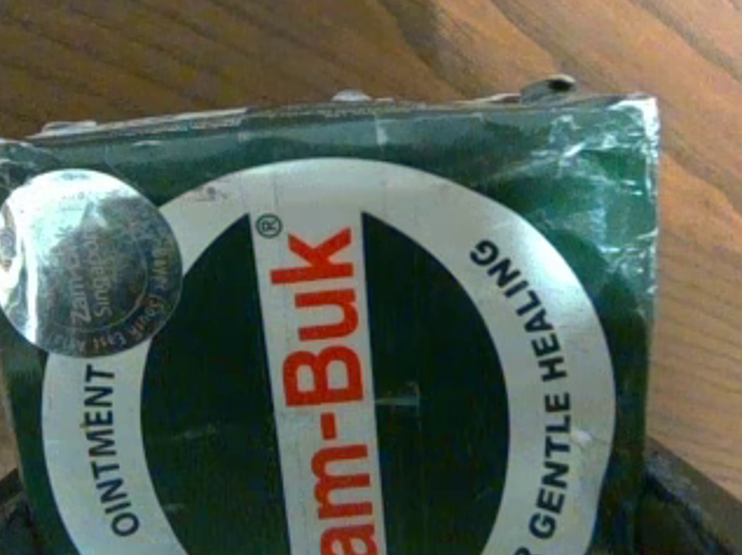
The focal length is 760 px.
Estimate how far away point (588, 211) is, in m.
0.068
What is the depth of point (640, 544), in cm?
7.2
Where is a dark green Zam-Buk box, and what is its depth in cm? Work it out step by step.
Location: (324, 293)
Endpoints: (2, 370), (646, 356)
Size in pixels = √((646 - 2)² + (370 - 356)²) = 644 px
Real size ≈ 5.9 cm
Depth = focal length · real size / size in pixels = 760 · 5.9 / 644 = 7.0 cm
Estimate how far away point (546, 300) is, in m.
0.069
